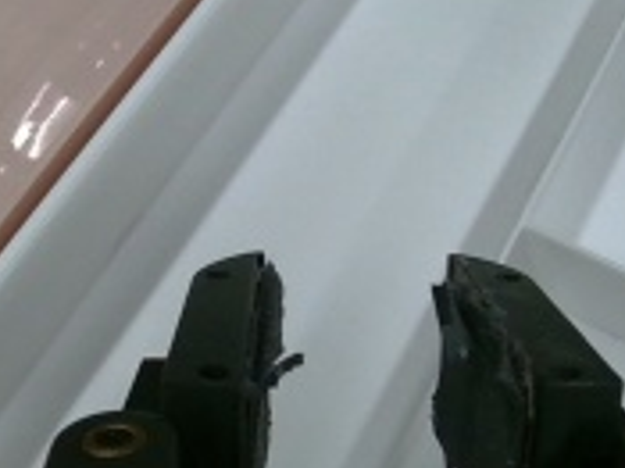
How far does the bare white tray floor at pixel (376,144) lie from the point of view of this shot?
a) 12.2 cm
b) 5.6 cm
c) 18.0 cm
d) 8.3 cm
c
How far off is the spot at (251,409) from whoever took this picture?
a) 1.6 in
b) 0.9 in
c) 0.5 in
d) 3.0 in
d
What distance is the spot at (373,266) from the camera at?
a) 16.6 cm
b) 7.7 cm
a
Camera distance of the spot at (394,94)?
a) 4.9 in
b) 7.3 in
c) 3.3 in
b
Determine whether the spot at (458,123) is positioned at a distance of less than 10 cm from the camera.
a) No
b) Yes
a
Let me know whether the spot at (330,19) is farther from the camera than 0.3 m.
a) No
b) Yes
a
